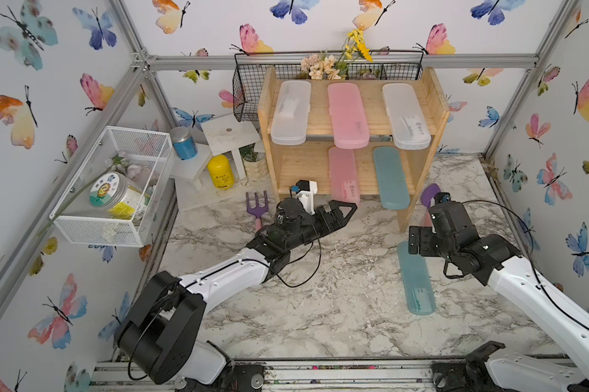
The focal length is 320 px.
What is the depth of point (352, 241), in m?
1.003
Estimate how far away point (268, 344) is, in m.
0.814
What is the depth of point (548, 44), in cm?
90.2
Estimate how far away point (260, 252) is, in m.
0.629
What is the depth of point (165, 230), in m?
1.084
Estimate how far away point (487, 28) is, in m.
0.894
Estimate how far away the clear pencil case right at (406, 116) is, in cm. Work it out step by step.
Physical size ≈ 7.8 cm
Endpoints: (388, 120), (423, 112)
Size in the image = √((423 − 388)² + (120 − 112)²) = 36 px
Depth = focal length × physical size / size in the image = 320 × 7.8 / 36 = 69.3 cm
